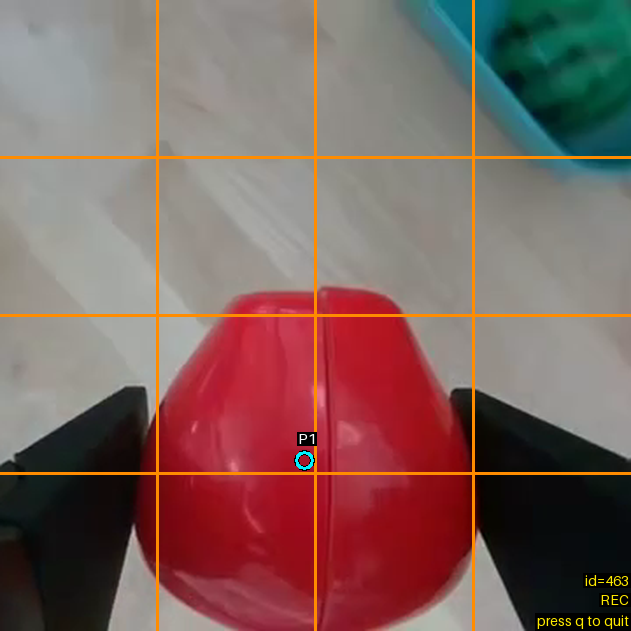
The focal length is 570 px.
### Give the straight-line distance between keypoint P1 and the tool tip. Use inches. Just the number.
1.2

